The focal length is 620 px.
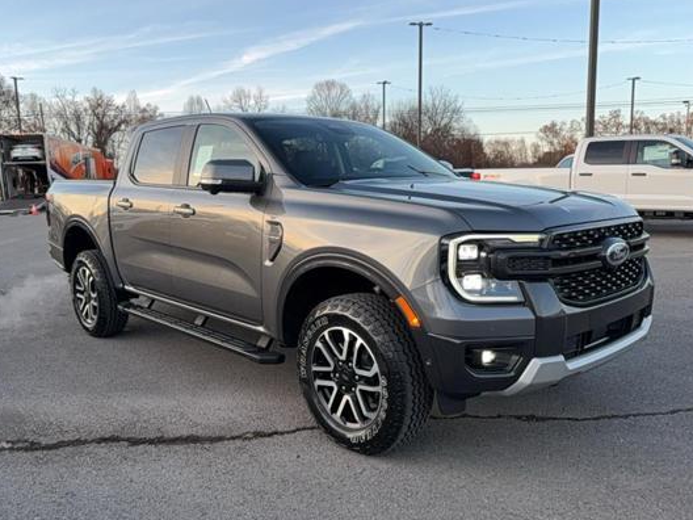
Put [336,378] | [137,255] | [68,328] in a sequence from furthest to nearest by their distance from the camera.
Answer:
[68,328]
[137,255]
[336,378]

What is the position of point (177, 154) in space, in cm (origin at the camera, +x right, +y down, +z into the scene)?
(-130, -81, 476)

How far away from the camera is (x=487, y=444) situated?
3.48 m

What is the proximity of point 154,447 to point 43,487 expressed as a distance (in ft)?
2.04

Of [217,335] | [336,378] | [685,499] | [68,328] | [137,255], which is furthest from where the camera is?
[68,328]

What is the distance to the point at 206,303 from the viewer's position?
171 inches

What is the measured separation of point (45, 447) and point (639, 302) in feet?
11.5

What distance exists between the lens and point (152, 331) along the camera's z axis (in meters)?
5.94

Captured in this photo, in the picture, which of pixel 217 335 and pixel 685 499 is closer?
pixel 685 499

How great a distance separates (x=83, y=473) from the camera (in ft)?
10.4

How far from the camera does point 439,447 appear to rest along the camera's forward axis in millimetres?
3450

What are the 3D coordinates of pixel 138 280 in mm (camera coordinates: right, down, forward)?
(-1734, 169, 5096)

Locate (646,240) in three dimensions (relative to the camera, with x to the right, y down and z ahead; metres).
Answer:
(1.83, -0.11, 3.84)

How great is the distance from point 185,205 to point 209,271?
1.73 feet

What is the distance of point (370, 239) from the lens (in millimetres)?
3211

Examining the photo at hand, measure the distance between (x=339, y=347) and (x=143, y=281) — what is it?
230cm

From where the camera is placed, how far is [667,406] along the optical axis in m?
3.97

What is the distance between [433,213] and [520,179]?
11.8m

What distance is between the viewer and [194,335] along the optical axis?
4.32 m

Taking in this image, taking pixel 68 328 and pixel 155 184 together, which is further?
pixel 68 328

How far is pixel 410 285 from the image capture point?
9.90ft

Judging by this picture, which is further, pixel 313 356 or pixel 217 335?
pixel 217 335

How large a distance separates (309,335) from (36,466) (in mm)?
1623
